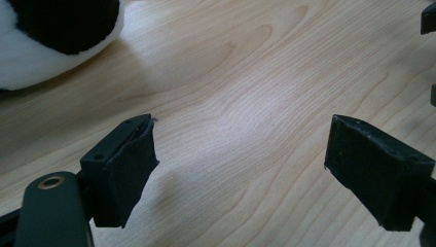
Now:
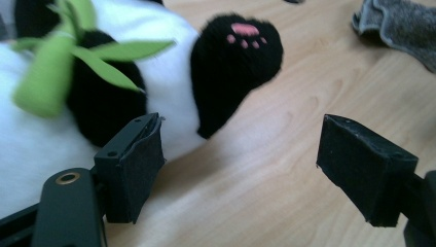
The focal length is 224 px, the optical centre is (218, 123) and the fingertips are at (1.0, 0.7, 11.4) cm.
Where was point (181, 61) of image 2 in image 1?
out of view
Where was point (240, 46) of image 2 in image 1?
out of view
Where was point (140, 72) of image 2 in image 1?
out of view
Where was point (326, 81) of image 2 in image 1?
[286, 8]
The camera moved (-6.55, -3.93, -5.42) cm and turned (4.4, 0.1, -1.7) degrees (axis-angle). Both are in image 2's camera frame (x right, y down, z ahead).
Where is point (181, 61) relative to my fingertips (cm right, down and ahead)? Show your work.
Same point in image 1: out of view, so can't triangulate
Depth by eye ≈ 13.3 cm
Right of the camera = (x − centre x) × depth ÷ focal length = (181 − 218) × 13.3 ÷ 224 = -2.2 cm
Down from the camera = (y − centre y) × depth ÷ focal length = (61 − 123) × 13.3 ÷ 224 = -3.7 cm
From the fingertips = (right, down, depth) − fingertips = (-2.2, -3.7, 13.3) − (1.0, 0.7, 11.4) = (-3.2, -4.4, 1.9) cm
Would the fingertips close on that exact spot? no
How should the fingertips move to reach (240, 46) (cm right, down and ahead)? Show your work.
Same point in image 1: out of view, so can't triangulate
Depth by eye ≈ 12.1 cm
Right of the camera = (x − centre x) × depth ÷ focal length = (240 − 218) × 12.1 ÷ 224 = 1.2 cm
Down from the camera = (y − centre y) × depth ÷ focal length = (46 − 123) × 12.1 ÷ 224 = -4.2 cm
From the fingertips = (right, down, depth) − fingertips = (1.2, -4.2, 12.1) − (1.0, 0.7, 11.4) = (0.2, -4.9, 0.7) cm
Would the fingertips close on that exact spot? no
